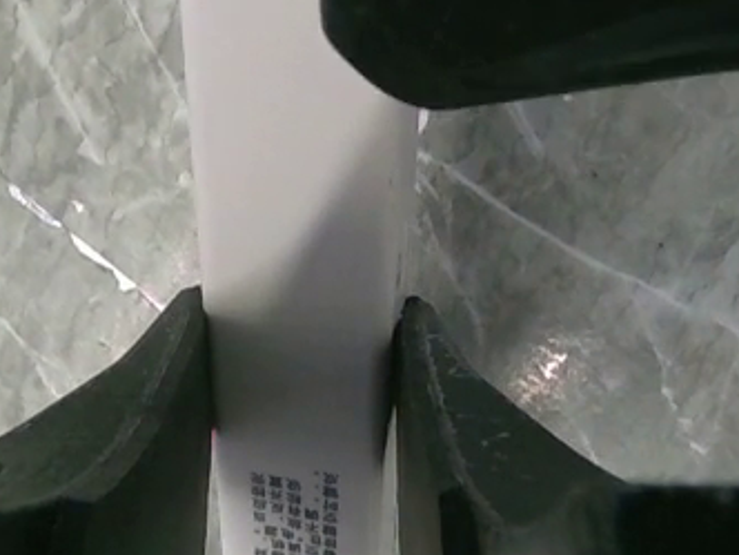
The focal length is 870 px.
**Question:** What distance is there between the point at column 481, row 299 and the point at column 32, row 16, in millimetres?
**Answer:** The direct distance between the point at column 481, row 299 and the point at column 32, row 16 works out to 145 mm.

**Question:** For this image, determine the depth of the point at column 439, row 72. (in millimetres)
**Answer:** The point at column 439, row 72 lies at roughly 60 mm from the camera.

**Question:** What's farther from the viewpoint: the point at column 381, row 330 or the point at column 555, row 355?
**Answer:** Between the point at column 381, row 330 and the point at column 555, row 355, the one lying at greater depth is the point at column 555, row 355.

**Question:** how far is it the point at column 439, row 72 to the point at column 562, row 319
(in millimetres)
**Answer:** The distance separating the point at column 439, row 72 and the point at column 562, row 319 is roughly 177 mm.

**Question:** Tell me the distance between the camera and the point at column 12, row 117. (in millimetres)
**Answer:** In camera coordinates, the point at column 12, row 117 has a depth of 238 mm.

